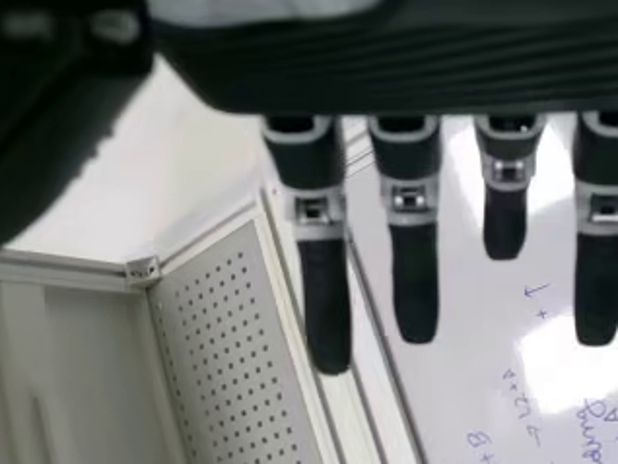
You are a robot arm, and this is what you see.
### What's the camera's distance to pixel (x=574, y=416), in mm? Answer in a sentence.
From the viewpoint of this photo, pixel (x=574, y=416) is 608 mm away.

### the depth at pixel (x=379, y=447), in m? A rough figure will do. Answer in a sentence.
From the viewpoint of this photo, pixel (x=379, y=447) is 0.71 m away.

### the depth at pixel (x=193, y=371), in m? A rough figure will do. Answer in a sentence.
Looking through the camera, pixel (x=193, y=371) is about 0.86 m away.

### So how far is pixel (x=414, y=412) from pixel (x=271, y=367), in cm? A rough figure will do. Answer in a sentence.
Going straight from pixel (x=414, y=412) to pixel (x=271, y=367) covers 17 cm.

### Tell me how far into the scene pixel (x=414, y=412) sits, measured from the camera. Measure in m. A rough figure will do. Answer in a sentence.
The depth of pixel (x=414, y=412) is 0.70 m.

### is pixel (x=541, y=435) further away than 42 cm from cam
Yes

